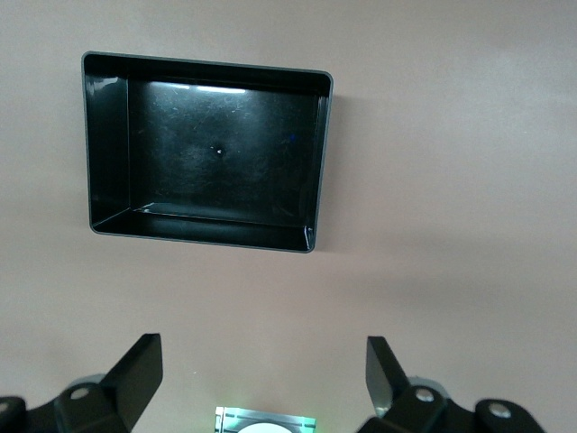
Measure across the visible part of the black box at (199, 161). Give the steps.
True size ≈ 24.3 cm
Endpoints: (193, 241), (208, 62)
Apparent size = sqrt((208 - 193)^2 + (241 - 62)^2) = 180 px
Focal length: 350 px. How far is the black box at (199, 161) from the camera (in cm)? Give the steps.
Depth = focal length * true size / apparent size = 350 * 24.3 / 180 = 47.2 cm
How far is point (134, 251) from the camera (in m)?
0.600
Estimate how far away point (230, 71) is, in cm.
46.9
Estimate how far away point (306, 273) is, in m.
0.604
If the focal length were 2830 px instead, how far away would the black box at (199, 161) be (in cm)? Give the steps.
Depth = focal length * true size / apparent size = 2830 * 24.3 / 180 = 382.1 cm
